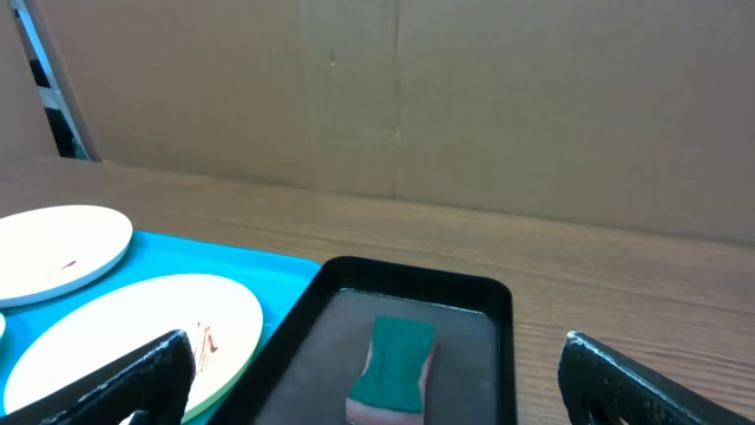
To center on the turquoise tray seen at (276, 275), the arm must translate left.
The gap from the gripper tips to the black tray seen at (291, 387) is around 24.3 centimeters.
Compared with the fingertips, the sponge sits off to the side by 0.8 centimeters right.
In gripper coordinates, the vertical delta from the gripper's pointing axis to the sponge is 15.8 centimeters down.
